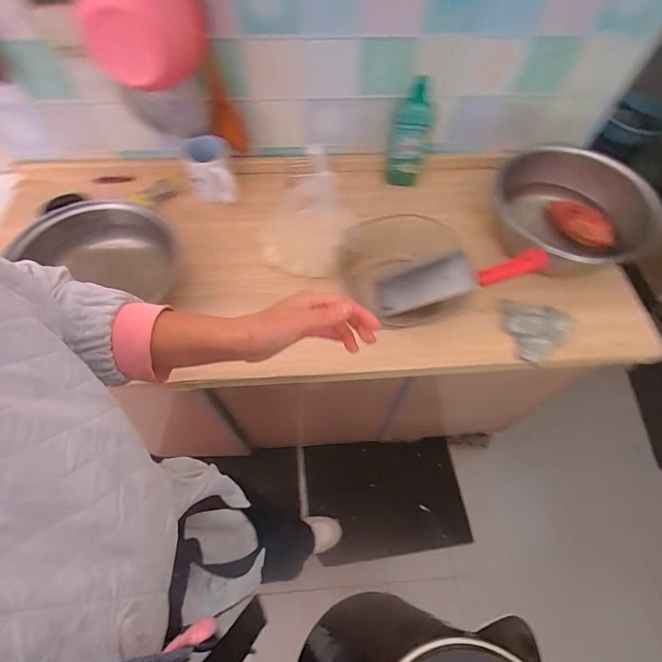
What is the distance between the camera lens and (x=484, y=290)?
671 mm

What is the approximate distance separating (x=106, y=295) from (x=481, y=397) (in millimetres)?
778

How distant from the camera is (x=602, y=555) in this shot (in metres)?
1.250

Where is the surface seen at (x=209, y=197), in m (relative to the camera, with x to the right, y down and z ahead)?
(-0.247, -0.272, 0.770)

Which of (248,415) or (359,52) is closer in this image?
(359,52)

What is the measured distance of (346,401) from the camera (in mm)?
839

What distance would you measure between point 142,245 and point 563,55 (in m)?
0.839

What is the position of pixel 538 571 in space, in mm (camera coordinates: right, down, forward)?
(723, 841, 1320)

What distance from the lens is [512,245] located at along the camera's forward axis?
70.3cm

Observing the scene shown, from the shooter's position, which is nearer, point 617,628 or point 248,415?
point 248,415

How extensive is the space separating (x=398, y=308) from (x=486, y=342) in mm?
157

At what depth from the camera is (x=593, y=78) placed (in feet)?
2.382

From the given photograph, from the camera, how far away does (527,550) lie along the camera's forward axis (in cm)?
134.7

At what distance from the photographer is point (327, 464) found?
1.239m

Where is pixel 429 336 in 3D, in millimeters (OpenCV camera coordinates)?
(166, 10, 639)

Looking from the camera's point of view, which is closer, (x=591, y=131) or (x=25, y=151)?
(x=25, y=151)

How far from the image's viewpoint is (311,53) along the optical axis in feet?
2.204

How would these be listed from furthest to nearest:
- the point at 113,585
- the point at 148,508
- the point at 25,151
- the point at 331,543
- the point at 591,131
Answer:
1. the point at 331,543
2. the point at 591,131
3. the point at 25,151
4. the point at 148,508
5. the point at 113,585

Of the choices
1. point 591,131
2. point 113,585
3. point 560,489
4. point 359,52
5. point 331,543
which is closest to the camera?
point 113,585

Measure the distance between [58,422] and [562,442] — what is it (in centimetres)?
156.7

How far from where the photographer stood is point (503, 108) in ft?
2.494

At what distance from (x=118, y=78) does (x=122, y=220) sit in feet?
0.749

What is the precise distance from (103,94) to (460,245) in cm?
70.6
